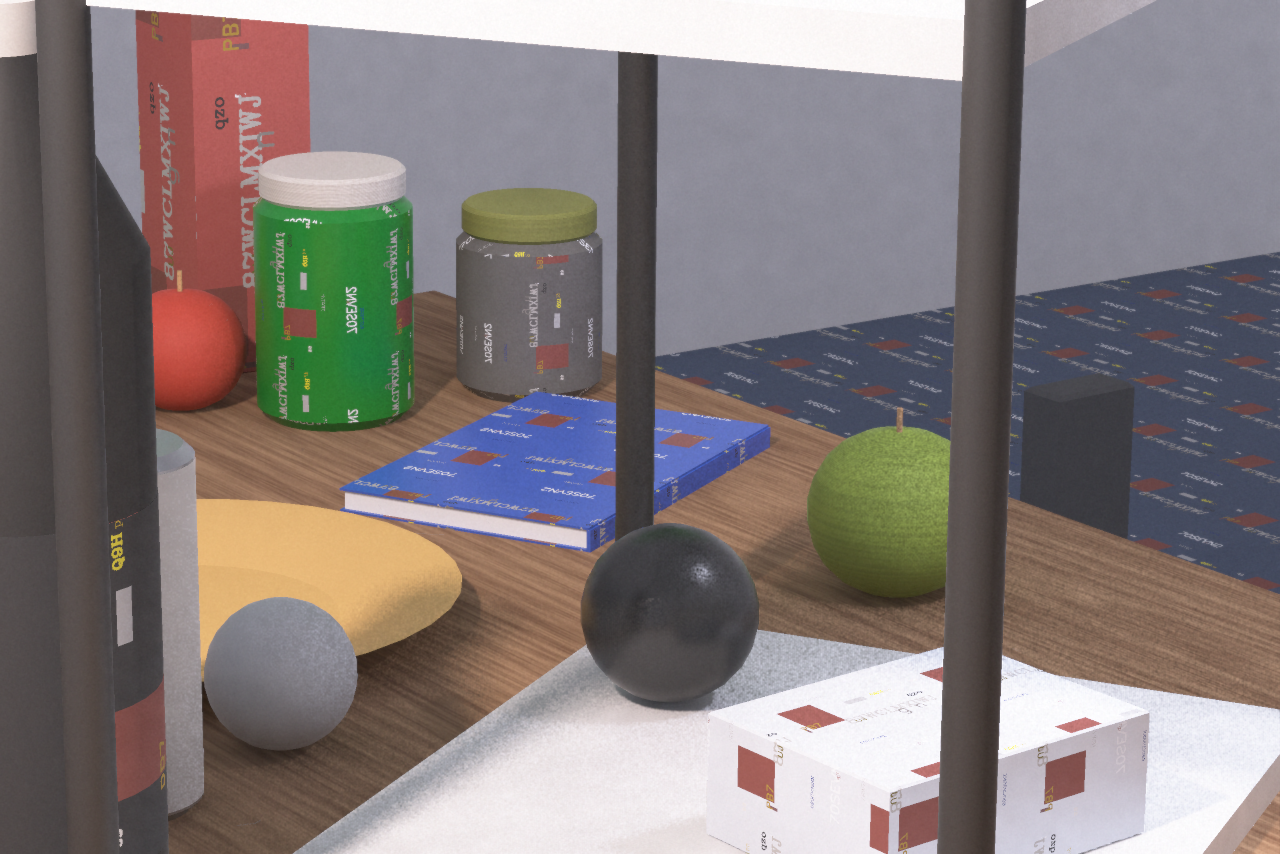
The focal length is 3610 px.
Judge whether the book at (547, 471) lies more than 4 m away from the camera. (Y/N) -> N.
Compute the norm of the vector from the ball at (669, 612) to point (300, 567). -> 0.27 m.
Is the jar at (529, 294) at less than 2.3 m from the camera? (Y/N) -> Y.
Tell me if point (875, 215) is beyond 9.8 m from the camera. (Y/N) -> N.
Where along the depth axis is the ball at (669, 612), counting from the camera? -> 1.31 m.
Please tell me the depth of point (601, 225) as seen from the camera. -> 5.05 m.
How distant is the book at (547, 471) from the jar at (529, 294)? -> 0.16 m.
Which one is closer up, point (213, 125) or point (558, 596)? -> Point (558, 596).
